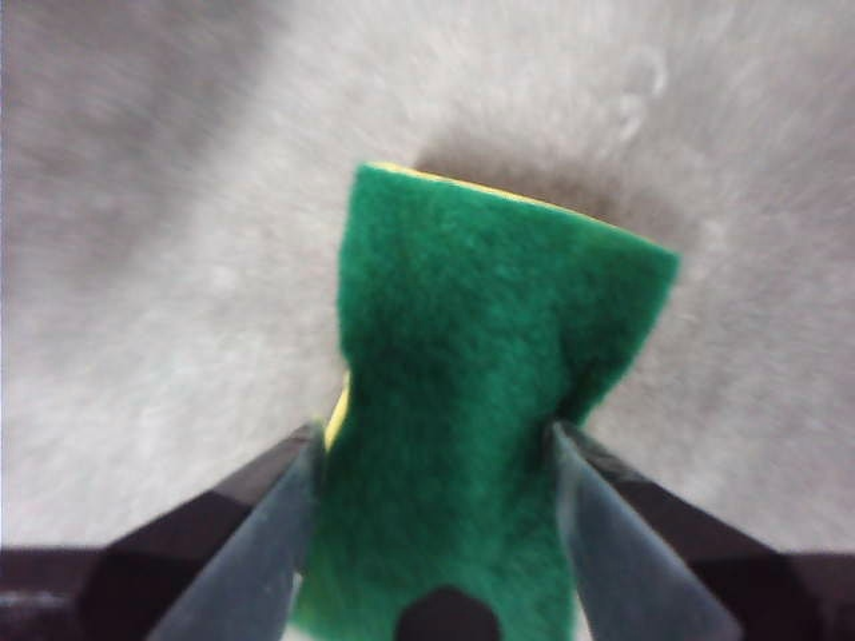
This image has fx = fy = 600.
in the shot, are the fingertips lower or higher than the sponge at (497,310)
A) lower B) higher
A
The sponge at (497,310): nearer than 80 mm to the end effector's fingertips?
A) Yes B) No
A
